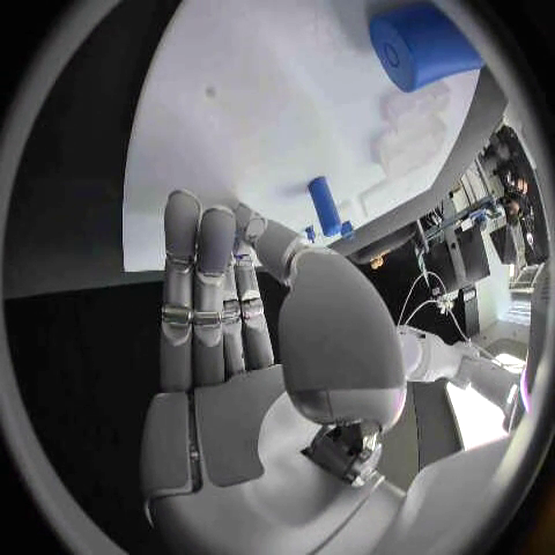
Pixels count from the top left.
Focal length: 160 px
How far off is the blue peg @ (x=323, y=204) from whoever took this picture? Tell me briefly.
Depth: 4 inches.

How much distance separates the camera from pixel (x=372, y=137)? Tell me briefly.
Around 4 inches.

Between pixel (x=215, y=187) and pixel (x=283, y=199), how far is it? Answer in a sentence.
They're about 3 inches apart.

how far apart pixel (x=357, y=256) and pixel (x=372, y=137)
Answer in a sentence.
I get 55 inches.

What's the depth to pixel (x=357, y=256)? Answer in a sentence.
It's 51 inches away.

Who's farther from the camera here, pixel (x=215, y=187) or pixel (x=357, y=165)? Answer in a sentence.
I think pixel (x=357, y=165).

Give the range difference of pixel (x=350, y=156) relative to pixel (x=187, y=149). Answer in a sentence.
The gap is 2 inches.

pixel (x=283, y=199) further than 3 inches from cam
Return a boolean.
True

